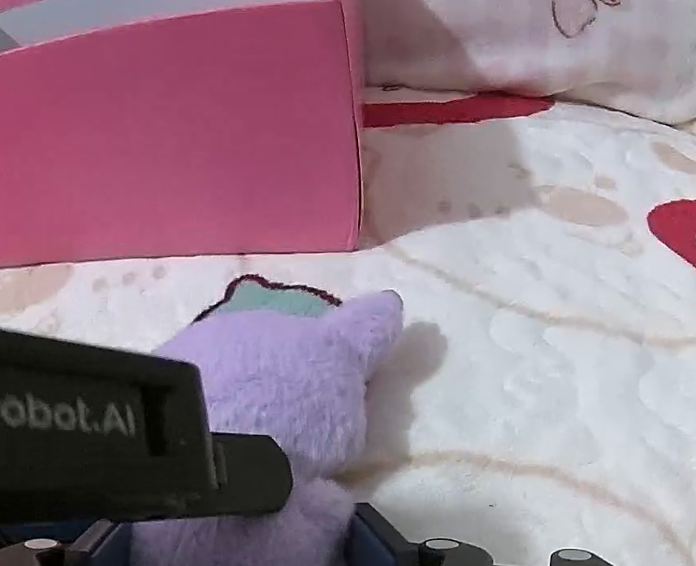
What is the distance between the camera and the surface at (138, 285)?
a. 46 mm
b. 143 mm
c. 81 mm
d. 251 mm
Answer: d
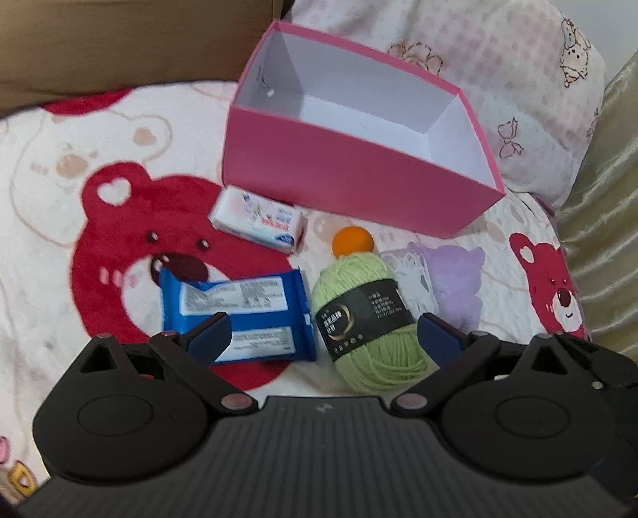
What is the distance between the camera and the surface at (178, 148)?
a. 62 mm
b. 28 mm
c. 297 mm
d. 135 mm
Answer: c
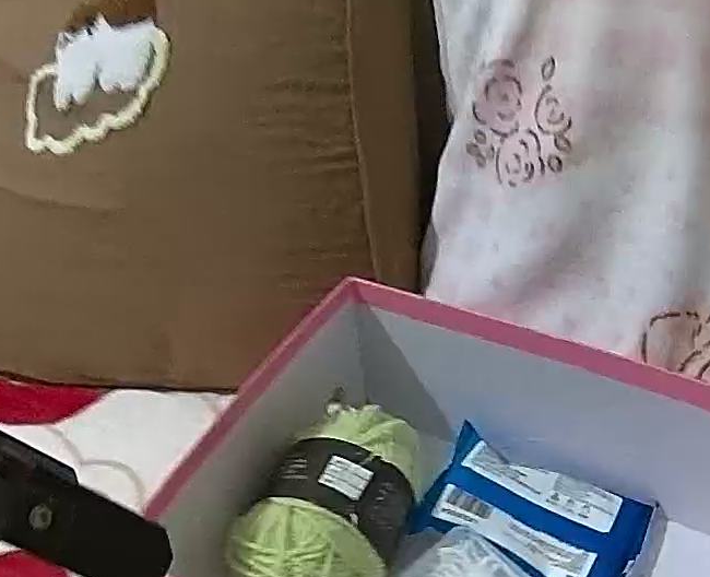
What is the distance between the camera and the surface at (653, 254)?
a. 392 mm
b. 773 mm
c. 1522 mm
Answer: a
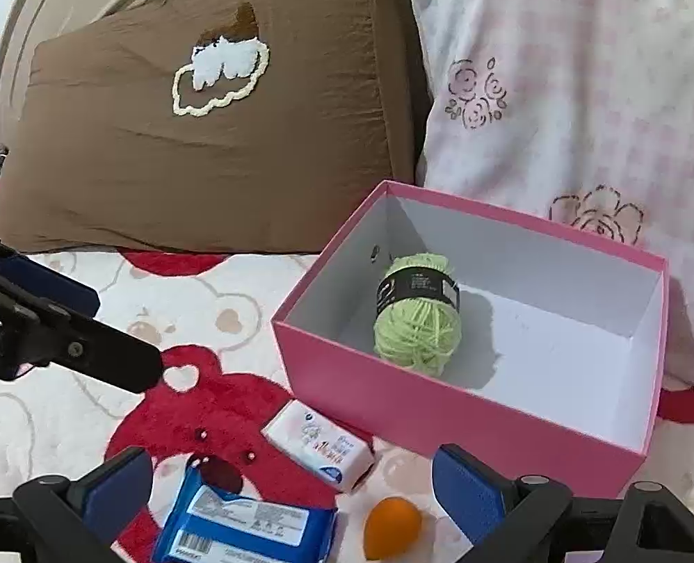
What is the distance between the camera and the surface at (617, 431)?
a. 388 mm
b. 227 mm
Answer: a
